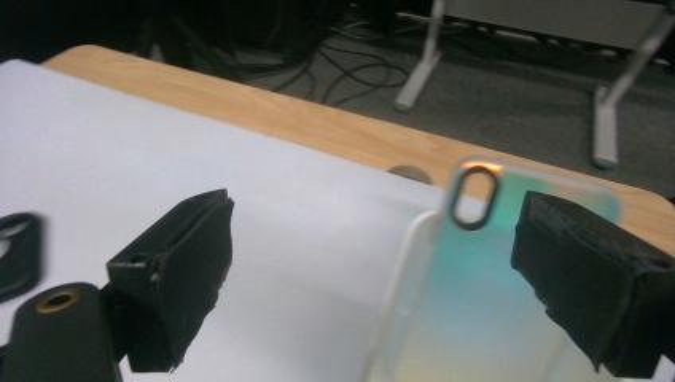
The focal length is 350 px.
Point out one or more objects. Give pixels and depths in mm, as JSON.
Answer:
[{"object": "translucent iridescent phone case", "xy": [479, 279], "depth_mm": 180}]

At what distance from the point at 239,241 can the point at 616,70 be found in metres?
2.050

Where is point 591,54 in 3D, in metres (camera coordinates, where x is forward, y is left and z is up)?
(1.724, -1.279, 0.680)

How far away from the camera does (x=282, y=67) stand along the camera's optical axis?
1.640 m

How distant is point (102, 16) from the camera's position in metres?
1.225

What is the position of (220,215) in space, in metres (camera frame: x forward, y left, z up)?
(0.083, 0.028, -0.006)

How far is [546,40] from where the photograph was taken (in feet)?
5.730

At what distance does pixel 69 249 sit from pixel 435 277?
285 millimetres

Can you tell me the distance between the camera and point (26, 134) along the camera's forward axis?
14.50 inches

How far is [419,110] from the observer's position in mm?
1445

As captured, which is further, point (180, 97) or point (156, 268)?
point (180, 97)

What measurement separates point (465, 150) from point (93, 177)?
0.382 m

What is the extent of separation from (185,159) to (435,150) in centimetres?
26.4

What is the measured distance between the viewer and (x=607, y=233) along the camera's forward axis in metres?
0.067

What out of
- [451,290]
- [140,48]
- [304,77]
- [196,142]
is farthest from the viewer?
[304,77]

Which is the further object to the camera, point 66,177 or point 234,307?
point 66,177

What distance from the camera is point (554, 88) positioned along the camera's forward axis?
154.7 cm

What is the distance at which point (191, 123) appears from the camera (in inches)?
15.05
